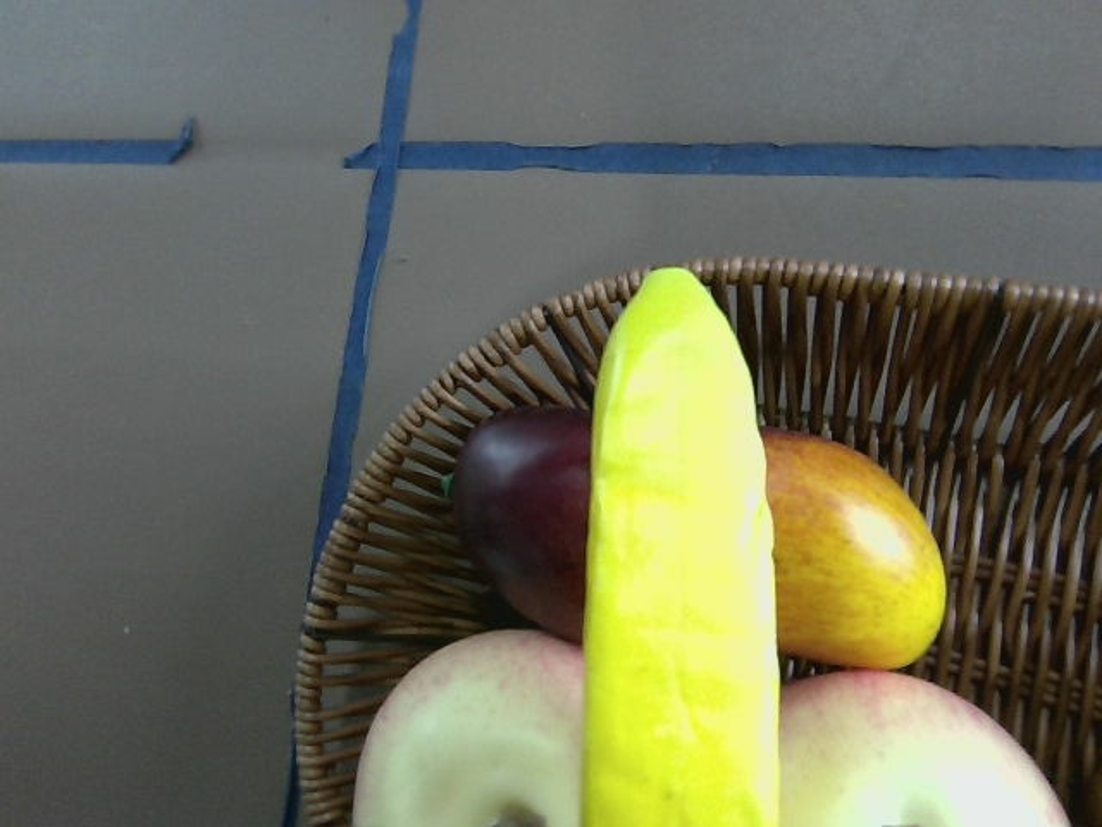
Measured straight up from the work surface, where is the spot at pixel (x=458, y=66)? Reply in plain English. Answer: Its height is 0 millimeters.
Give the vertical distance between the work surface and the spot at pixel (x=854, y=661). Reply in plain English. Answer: Its height is 50 millimeters.
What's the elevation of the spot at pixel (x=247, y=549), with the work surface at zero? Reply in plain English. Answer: It's 0 millimeters up.
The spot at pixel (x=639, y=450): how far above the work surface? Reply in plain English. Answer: It's 103 millimeters up.
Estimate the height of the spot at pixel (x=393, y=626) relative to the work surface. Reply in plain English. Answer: It's 28 millimeters up.
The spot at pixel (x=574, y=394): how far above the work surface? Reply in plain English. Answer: It's 26 millimeters up.
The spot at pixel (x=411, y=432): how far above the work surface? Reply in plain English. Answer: Its height is 45 millimeters.
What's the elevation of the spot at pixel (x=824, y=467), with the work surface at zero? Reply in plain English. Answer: Its height is 57 millimeters.
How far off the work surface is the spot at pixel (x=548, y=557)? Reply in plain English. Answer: Its height is 64 millimeters.
